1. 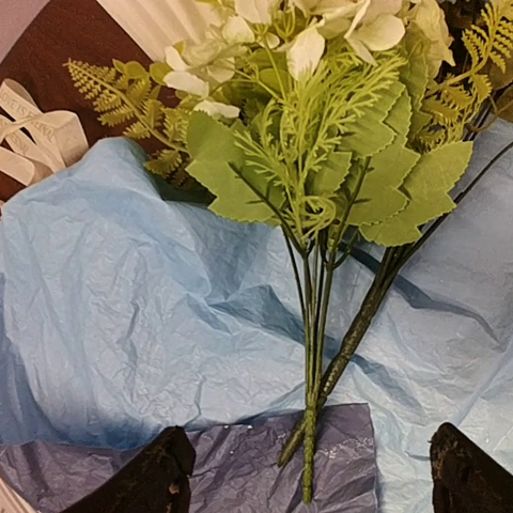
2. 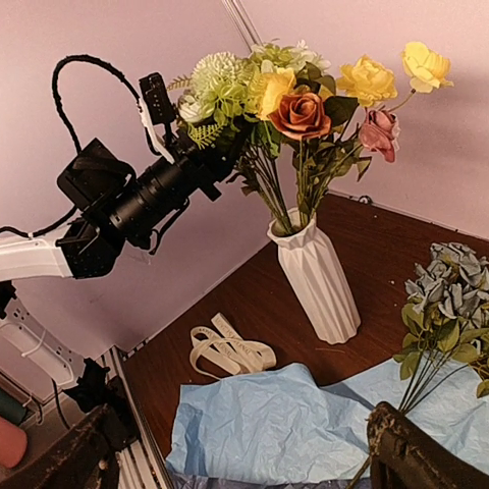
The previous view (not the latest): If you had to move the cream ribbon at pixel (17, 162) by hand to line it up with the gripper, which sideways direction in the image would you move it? Right.
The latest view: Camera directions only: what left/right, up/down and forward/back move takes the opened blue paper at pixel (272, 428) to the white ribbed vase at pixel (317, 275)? Right 5.9 centimeters, up 23.0 centimeters and forward 0.9 centimeters.
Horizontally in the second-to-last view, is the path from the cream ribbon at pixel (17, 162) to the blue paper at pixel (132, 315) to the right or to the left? Right.
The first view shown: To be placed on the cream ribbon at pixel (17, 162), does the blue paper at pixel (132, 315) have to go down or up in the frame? Up.
